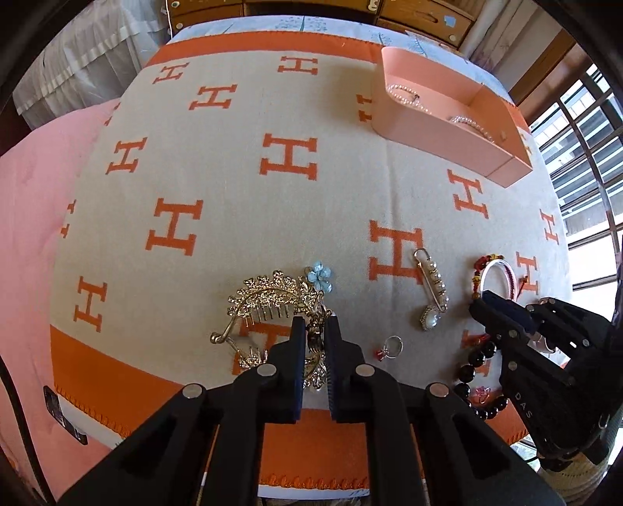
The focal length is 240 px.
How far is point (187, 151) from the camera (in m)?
0.175
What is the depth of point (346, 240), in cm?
16.9
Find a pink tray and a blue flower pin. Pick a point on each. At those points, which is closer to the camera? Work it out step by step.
Pink tray: pixel (448, 93), depth ~ 21.4 cm
Blue flower pin: pixel (319, 274), depth ~ 15.0 cm
Comparison: 15.0 < 21.4
Closer to the camera: blue flower pin
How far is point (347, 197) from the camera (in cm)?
17.6
